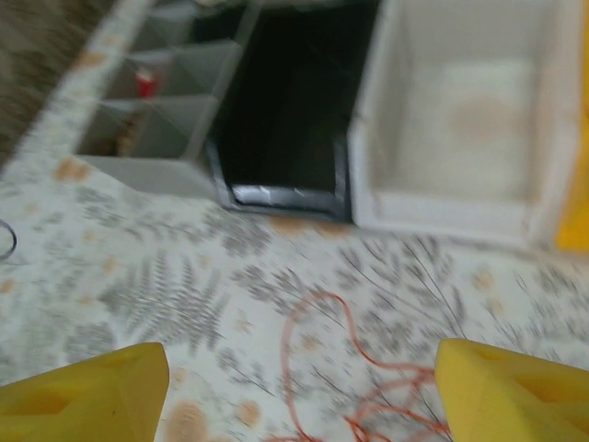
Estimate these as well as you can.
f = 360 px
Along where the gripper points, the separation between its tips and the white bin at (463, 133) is 21.7 centimeters.
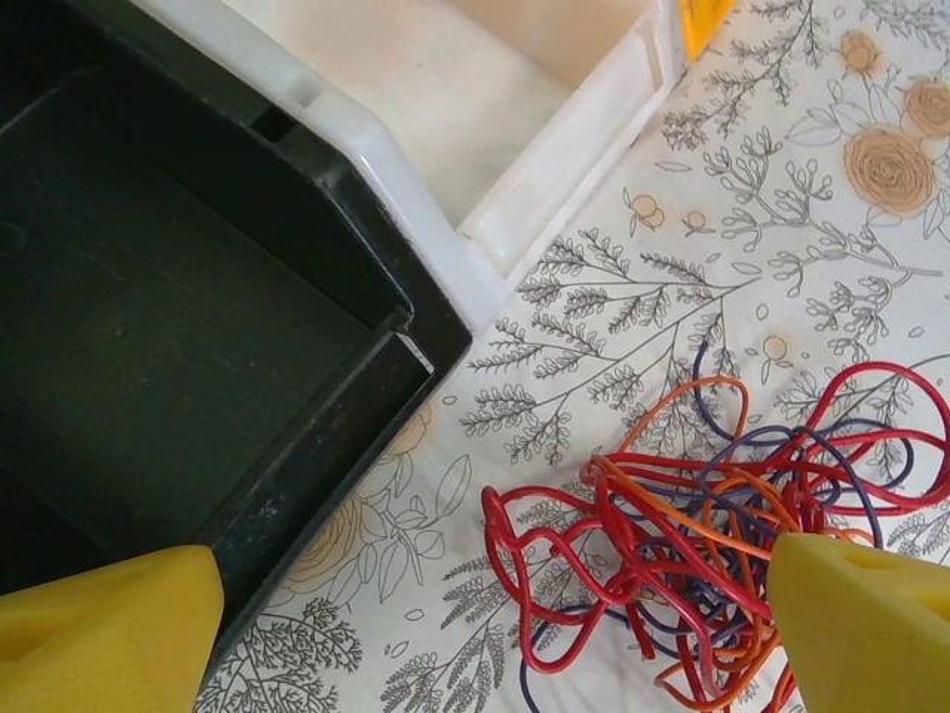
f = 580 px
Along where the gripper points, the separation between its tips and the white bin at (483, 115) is 16.1 centimeters.
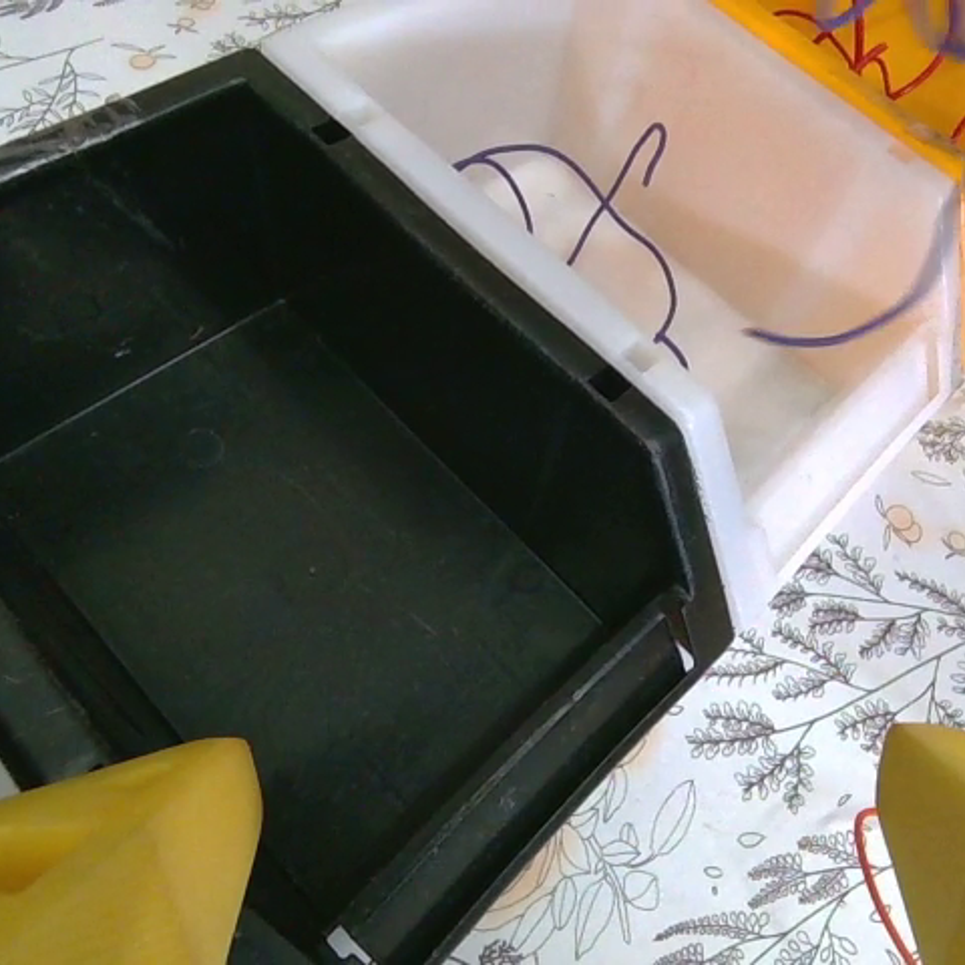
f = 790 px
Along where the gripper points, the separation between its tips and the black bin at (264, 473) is 12.9 centimeters.
